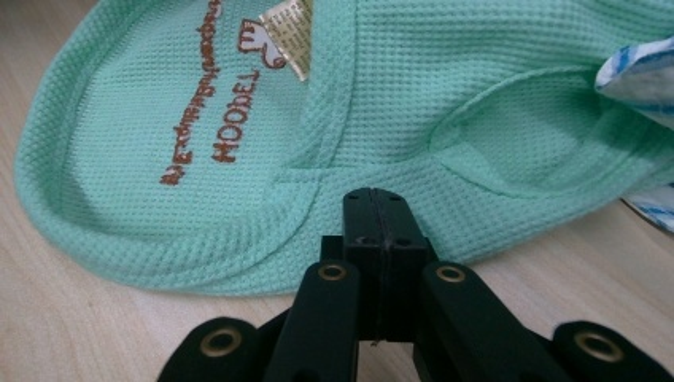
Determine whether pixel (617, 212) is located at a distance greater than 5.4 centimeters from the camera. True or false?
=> True.
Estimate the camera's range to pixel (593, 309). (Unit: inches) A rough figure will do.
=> 4
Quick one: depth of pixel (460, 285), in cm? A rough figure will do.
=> 6
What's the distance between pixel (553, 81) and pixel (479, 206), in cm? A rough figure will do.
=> 5
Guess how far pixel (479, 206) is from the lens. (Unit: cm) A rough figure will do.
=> 10
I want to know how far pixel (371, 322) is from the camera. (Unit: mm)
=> 76
